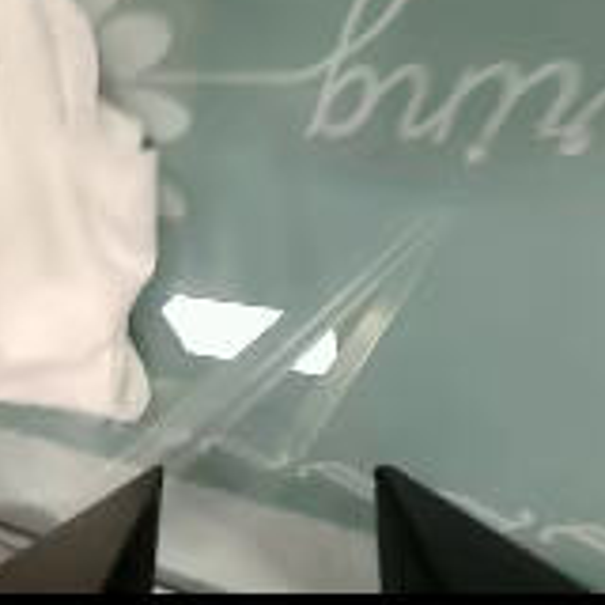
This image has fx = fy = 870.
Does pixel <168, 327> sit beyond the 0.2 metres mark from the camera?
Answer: Yes.
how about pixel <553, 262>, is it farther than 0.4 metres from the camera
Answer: No.
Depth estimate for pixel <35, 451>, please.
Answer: 0.349 metres.
